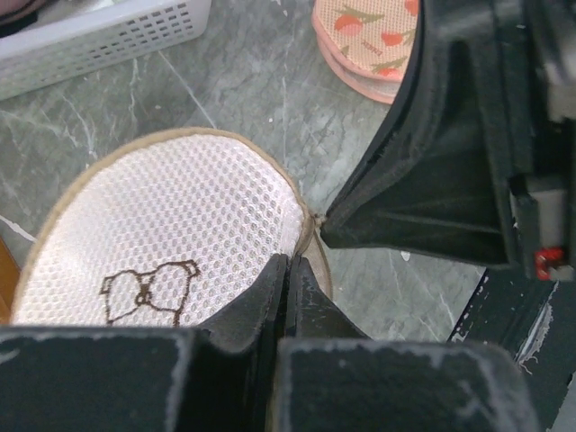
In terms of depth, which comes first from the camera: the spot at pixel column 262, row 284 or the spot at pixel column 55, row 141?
the spot at pixel column 262, row 284

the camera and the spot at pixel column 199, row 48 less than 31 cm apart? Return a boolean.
false

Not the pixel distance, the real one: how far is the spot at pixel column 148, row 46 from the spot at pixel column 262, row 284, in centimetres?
33.4 cm

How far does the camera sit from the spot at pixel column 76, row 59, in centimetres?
33.8 cm

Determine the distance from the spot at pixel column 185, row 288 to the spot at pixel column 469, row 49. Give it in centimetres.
13.9 cm

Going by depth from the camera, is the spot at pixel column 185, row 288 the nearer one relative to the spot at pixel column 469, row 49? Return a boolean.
false

